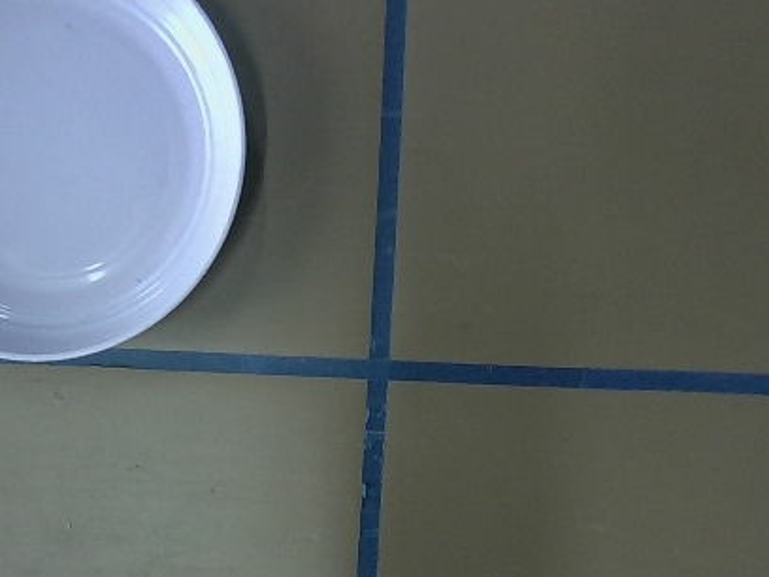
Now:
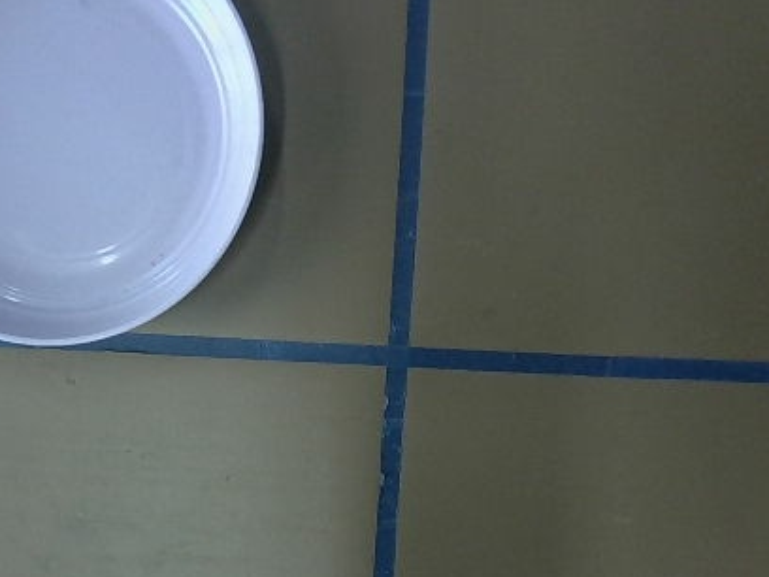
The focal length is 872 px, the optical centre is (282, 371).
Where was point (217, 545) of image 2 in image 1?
[203, 556]
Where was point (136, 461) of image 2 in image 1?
[123, 473]
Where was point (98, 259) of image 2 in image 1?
[85, 276]
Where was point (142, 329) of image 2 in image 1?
[127, 344]
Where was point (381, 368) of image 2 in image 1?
[363, 381]
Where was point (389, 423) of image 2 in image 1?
[370, 435]
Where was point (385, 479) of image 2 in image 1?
[367, 490]
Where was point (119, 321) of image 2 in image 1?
[105, 337]
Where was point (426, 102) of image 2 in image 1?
[404, 123]
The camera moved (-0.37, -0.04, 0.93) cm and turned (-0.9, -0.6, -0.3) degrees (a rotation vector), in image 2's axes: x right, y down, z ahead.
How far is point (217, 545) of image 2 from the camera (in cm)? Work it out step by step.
Same point in image 1: (203, 556)
Lens distortion: small
Without the rotation = (203, 556) rotated by (0.9, 0.6, 0.3) degrees = (212, 541)
Disparity in x = 212 - 217 = -5 px, too small to triangulate
Estimated depth ~ 43.2 cm
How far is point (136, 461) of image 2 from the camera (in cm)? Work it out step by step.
Same point in image 1: (123, 473)
Lens distortion: small
Without the rotation = (123, 473) rotated by (0.9, 0.6, 0.3) degrees = (132, 458)
Disparity in x = 132 - 136 = -4 px, too small to triangulate
Estimated depth ~ 43.0 cm
